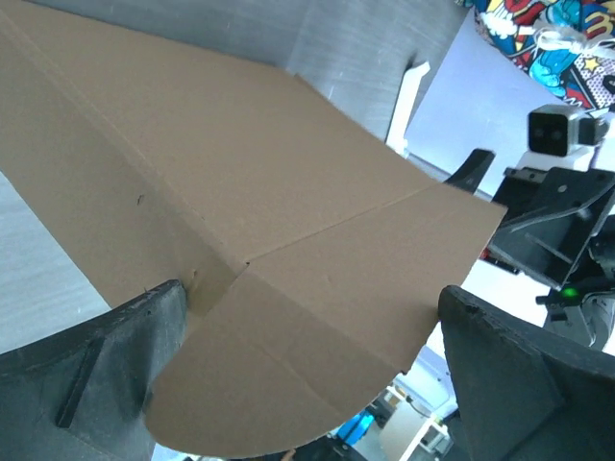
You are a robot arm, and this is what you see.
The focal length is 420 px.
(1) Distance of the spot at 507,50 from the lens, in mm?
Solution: approx. 639 mm
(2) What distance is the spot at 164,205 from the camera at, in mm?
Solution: approx. 142 mm
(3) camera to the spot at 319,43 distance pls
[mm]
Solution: approx. 428 mm
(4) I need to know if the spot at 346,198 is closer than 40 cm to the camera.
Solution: yes
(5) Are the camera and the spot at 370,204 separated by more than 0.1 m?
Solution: yes
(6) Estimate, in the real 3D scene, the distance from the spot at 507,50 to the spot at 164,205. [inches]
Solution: approx. 26.5 in
